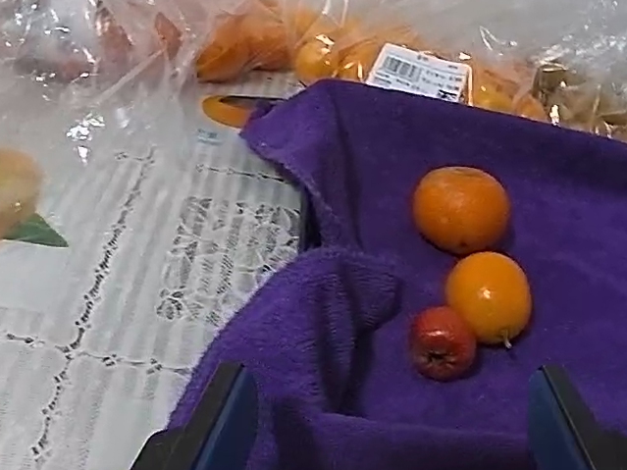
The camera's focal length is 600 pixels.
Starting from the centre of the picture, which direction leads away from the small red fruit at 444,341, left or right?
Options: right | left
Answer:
left
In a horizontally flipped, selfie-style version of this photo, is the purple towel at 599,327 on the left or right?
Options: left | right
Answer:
left
